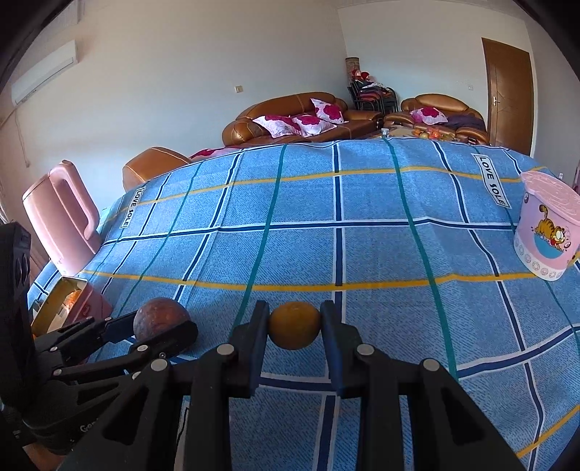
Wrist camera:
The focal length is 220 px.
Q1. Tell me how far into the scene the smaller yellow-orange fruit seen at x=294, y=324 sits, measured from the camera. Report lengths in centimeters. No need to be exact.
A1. 10

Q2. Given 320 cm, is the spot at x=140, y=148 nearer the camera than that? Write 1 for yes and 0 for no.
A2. 1

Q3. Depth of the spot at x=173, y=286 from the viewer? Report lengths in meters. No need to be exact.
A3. 0.21

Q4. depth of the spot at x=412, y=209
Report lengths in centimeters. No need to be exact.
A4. 22

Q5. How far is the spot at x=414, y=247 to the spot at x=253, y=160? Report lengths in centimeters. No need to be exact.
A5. 25

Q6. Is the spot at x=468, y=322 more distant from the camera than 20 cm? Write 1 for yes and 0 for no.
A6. 0

